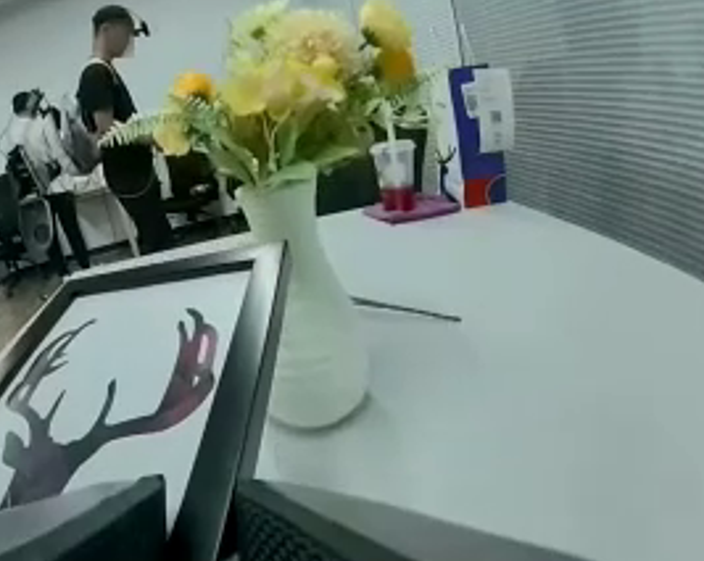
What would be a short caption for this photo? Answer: Vase of flowers on a white table
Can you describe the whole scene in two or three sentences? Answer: A pale vase of mostly yellow flowers stands on a white table, with a framed picture in front of it and a cup of red liquid behind it. In the background of the room, a person in a black top and cap stands near another person in a light-coloured top. A ridged grey surface is on the right.
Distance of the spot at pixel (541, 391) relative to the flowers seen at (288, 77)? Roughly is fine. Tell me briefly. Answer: 33 cm or so.
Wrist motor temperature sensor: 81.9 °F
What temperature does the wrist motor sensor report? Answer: 81.9 °F
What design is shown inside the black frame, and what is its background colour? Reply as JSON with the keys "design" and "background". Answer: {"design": "dark antlered deer silhouette", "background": "white"}
